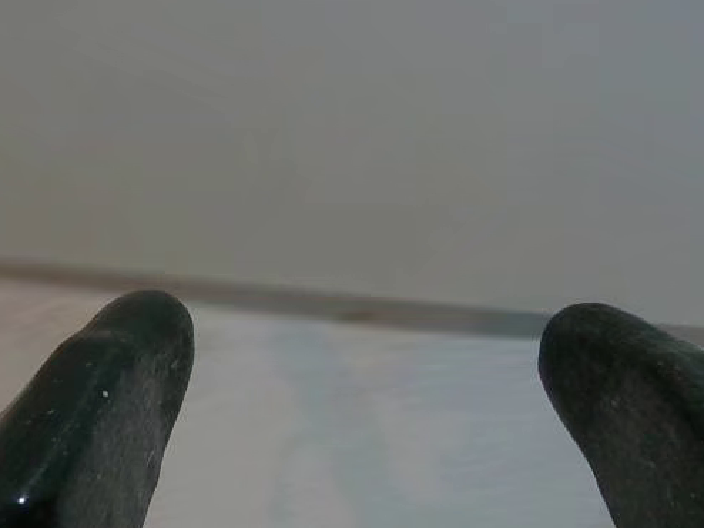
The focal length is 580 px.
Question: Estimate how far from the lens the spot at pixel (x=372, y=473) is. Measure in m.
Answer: 0.191 m

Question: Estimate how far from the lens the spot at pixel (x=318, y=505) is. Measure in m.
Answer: 0.195 m

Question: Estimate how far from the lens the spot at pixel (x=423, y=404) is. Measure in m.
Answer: 0.180 m

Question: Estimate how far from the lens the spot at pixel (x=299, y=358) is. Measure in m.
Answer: 0.166 m

